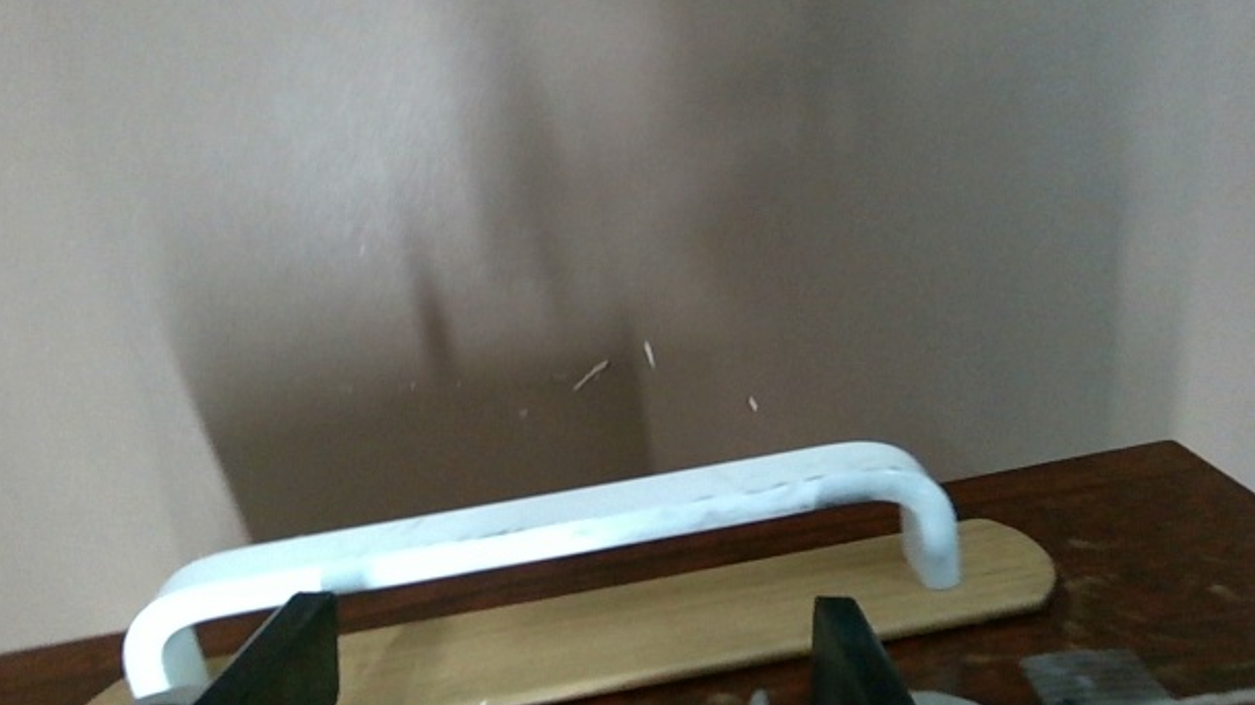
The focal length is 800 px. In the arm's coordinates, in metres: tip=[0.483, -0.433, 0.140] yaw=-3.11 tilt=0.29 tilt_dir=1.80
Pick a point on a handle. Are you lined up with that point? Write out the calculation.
Handle: pixel (551, 526)
Going straight down, the gripper lands at: (573, 335)
Error right in the picture ≈ -0.003 m
Error up in the picture ≈ 0.016 m (measured parallel to the ground, though from here the point appears below the landing spot)
Picture right, in the arm's axes = (cos(yaw), sin(yaw)) = (cos(-3.11), sin(-3.11)) = (-1.000, -0.032)
Picture up, in the arm's axes = (-sin(yaw), cos(yaw)) = (0.032, -1.000)
Move = error right × picture right + error up × picture up = -0.003 × (-1.000, -0.032) + 0.016 × (0.032, -1.000) = (0.004, -0.016) m
Goal = tip + move = (0.483, -0.433) + (0.004, -0.016) = (0.487, -0.449) m
Distance to move = √(0.004² + (-0.016)²) = 0.016 m
Lined up (within 0.02 m)? 0.016 < 0.02, so yes
